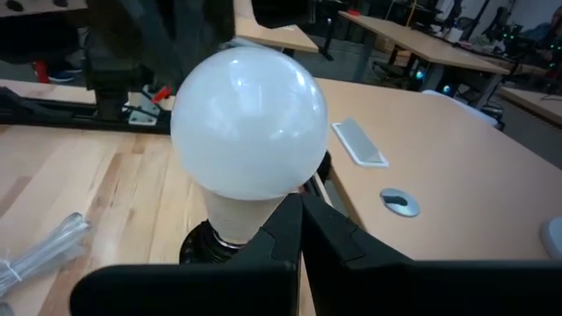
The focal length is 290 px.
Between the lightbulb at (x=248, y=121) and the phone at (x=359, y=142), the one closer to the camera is the lightbulb.
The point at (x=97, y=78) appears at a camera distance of 49 centimeters.
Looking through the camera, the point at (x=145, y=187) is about 45 centimeters away.
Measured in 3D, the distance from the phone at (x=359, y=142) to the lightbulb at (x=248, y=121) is 62 centimeters.
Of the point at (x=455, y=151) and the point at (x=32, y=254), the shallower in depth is the point at (x=32, y=254).
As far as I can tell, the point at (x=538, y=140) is 288 centimeters from the camera.
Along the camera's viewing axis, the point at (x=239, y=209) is 11 centimeters out.
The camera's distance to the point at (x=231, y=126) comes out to 9 centimeters.
